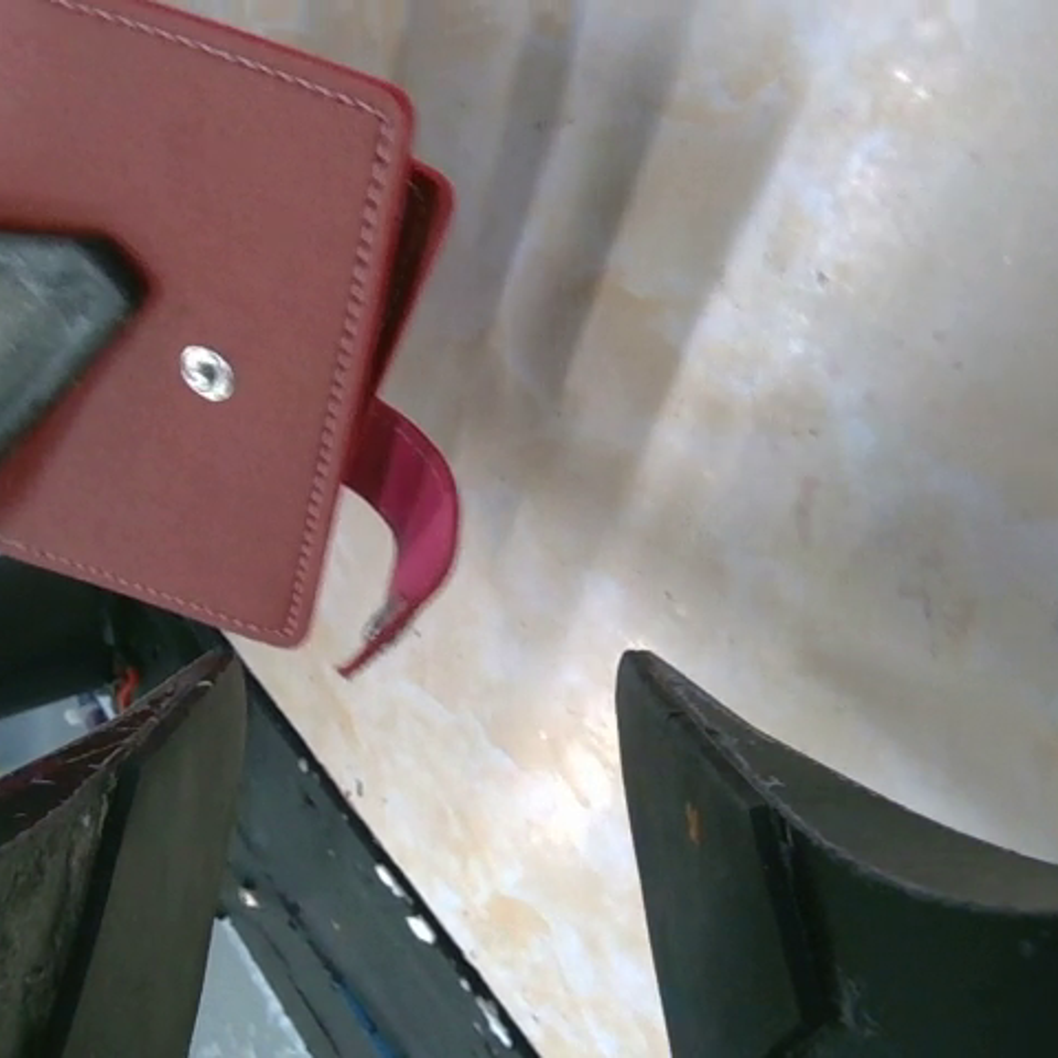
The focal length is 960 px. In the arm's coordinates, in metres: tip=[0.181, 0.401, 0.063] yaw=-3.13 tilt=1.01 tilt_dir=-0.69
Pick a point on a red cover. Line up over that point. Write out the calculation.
Red cover: pixel (162, 133)
Going straight down, the gripper lands at: (636, 598)
Offset right in the picture ≈ -0.035 m
Offset up in the picture ≈ 0.079 m
Picture right, in the arm's axes = (cos(yaw), sin(yaw)) = (cos(-3.13), sin(-3.13)) = (-1.000, -0.012)
Picture up, in the arm's axes = (-sin(yaw), cos(yaw)) = (0.012, -1.000)
Move = offset right * picture right + offset up * picture up = -0.035 * (-1.000, -0.012) + 0.079 * (0.012, -1.000) = (0.036, -0.079) m
Target = tip + move = (0.181, 0.401) + (0.036, -0.079) = (0.217, 0.322) m
Length of the move = sqrt(0.036^2 + (-0.079)^2) = 0.087 m
Lined up to begin with (within 0.02 m)? 0.087 >= 0.02, so no
